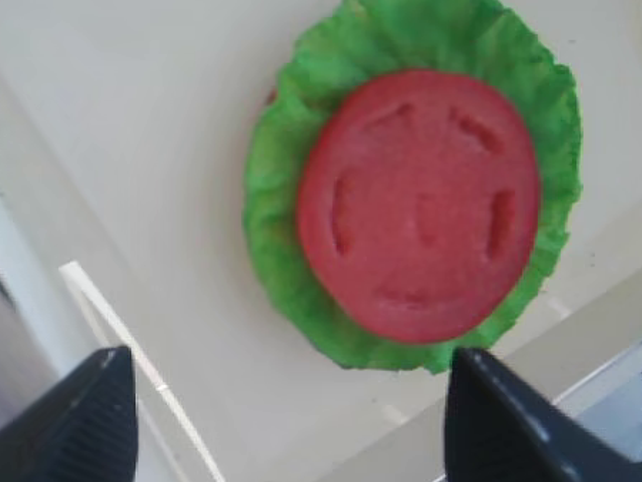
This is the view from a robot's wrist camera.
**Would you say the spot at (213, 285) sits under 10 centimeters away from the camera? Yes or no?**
no

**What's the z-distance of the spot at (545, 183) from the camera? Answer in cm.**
23.3

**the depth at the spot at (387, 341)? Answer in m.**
0.223

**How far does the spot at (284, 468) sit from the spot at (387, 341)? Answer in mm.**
62

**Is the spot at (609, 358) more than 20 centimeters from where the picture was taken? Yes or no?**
yes

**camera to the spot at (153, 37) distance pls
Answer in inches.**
7.6

